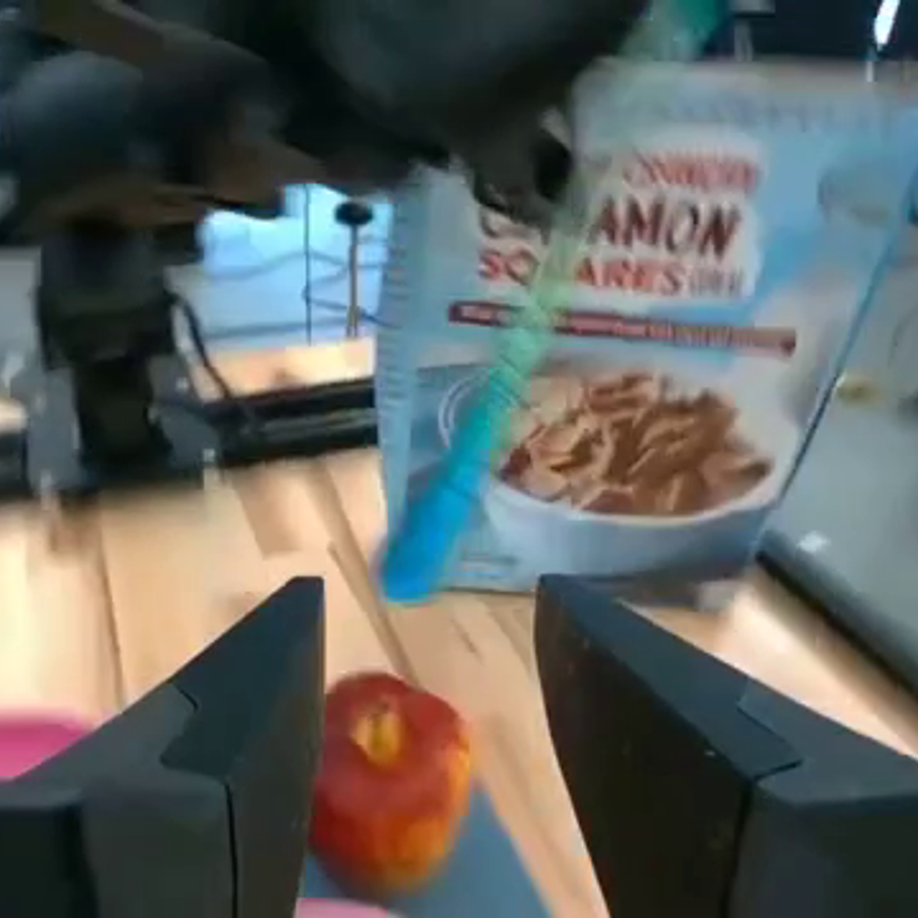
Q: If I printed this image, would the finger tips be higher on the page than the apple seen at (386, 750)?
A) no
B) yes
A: B)
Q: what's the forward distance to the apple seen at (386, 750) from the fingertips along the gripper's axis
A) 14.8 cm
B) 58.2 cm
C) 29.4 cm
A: A)
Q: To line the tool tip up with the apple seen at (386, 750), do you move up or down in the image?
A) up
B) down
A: B)
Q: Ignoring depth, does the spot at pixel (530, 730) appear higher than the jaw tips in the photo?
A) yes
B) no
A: B)
